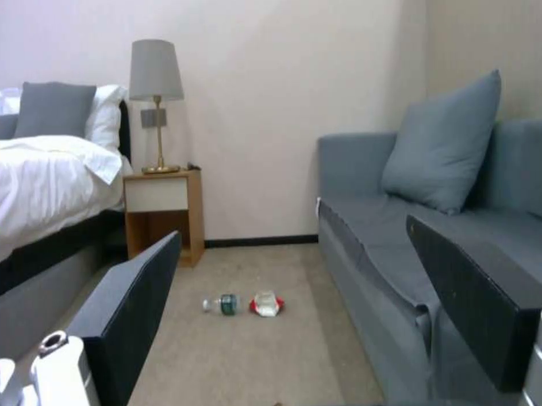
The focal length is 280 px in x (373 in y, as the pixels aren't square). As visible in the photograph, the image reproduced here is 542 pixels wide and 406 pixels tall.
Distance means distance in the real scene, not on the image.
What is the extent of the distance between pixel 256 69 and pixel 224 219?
2.681ft

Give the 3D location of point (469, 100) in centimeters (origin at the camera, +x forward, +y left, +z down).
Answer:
(119.6, -85.2, -33.1)

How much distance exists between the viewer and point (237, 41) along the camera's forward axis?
190.6cm

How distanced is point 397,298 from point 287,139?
4.766ft

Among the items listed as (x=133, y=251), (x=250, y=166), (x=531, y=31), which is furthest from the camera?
(x=250, y=166)

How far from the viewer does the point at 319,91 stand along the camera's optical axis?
1.95m

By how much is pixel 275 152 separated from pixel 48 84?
1.40m

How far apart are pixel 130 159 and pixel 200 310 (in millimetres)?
1143

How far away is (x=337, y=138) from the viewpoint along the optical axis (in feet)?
6.03

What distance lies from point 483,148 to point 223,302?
3.926 ft

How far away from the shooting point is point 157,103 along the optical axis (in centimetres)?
176.0

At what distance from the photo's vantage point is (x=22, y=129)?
5.069 feet

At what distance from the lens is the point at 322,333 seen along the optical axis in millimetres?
1080

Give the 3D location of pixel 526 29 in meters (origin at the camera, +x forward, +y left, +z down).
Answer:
(1.174, -1.074, -0.550)

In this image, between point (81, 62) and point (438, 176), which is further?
point (81, 62)

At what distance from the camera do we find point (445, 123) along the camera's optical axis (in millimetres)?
1284

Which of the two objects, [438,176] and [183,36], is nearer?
[438,176]

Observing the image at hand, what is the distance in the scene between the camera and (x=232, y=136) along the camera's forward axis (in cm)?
198.6

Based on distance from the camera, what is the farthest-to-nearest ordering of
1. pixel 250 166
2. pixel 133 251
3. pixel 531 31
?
pixel 250 166
pixel 133 251
pixel 531 31

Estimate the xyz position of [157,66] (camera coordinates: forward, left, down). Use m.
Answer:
(1.621, 0.657, -0.592)

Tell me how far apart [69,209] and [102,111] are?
0.74m

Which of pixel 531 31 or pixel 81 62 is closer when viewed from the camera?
pixel 531 31

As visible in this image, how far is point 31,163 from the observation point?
3.571 ft
